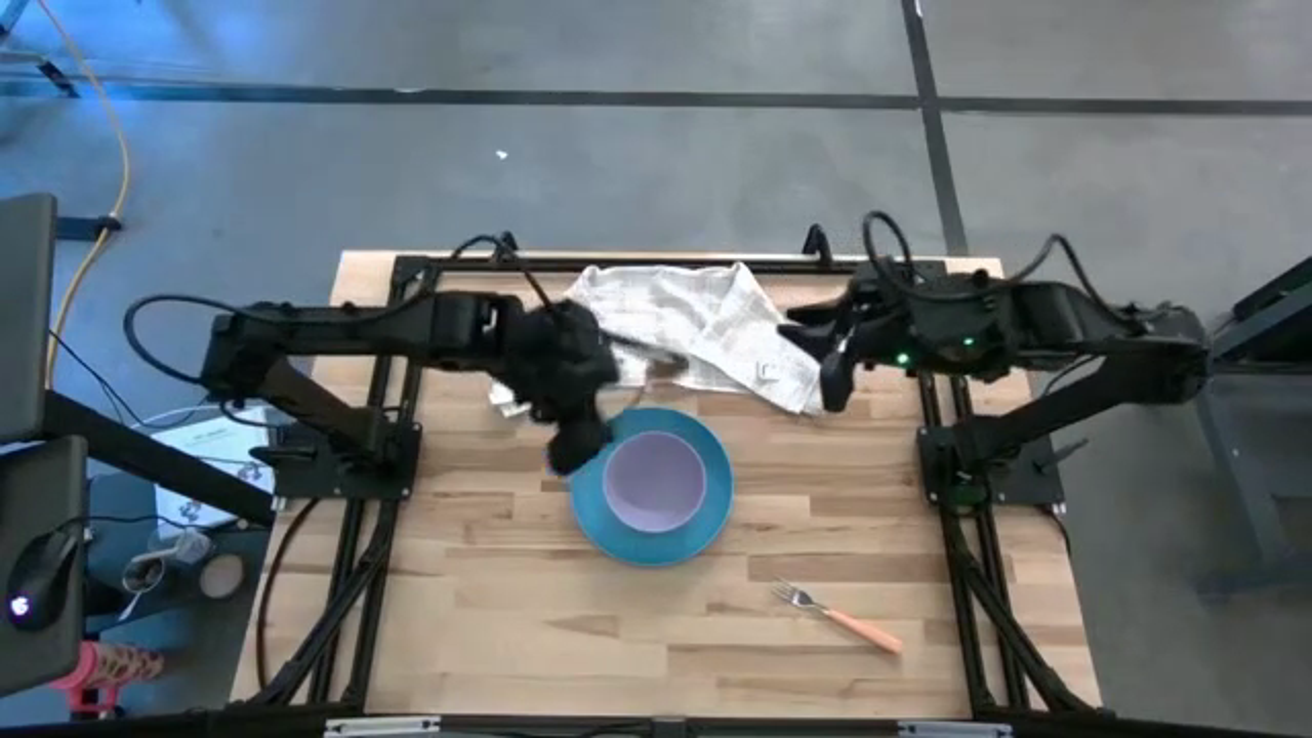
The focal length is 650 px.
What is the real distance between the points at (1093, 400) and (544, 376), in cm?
64.0
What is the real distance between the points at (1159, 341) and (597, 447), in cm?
54.7
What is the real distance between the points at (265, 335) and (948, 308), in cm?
62.0
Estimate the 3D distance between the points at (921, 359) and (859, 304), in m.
0.086
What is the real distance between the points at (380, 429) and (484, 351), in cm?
34.1
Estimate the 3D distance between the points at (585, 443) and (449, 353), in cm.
16.4
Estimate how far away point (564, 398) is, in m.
0.725
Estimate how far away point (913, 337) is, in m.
0.600
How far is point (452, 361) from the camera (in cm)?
63.3
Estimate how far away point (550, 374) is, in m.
0.703
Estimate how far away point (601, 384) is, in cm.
72.3
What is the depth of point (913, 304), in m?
0.624
